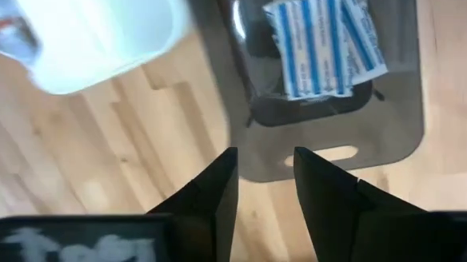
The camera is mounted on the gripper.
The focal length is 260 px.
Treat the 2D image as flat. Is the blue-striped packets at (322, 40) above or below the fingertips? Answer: Above
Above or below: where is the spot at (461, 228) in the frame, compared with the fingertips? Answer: Below
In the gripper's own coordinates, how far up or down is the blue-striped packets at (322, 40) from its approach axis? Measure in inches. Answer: Up by 1.6in
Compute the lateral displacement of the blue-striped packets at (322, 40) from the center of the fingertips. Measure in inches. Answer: Right by 2.0in
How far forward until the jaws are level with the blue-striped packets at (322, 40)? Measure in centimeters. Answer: ~12.2cm
